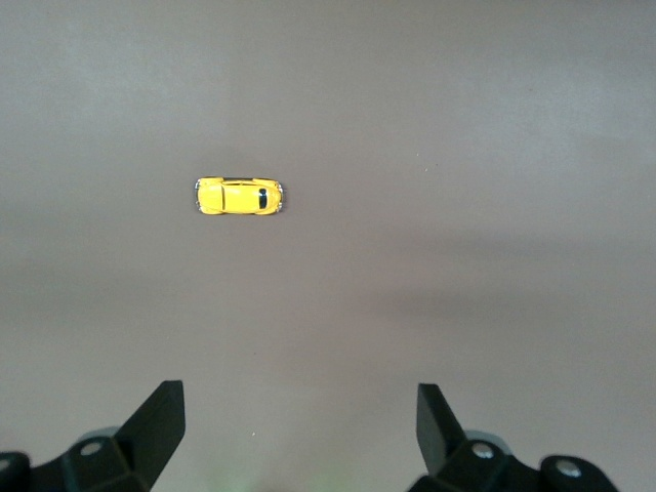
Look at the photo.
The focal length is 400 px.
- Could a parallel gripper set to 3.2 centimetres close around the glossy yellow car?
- No
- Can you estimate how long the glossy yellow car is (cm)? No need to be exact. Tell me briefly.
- Tip to tip, the glossy yellow car measures about 11 centimetres.
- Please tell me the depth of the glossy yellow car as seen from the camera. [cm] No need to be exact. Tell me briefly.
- Looking through the camera, the glossy yellow car is about 50 centimetres away.
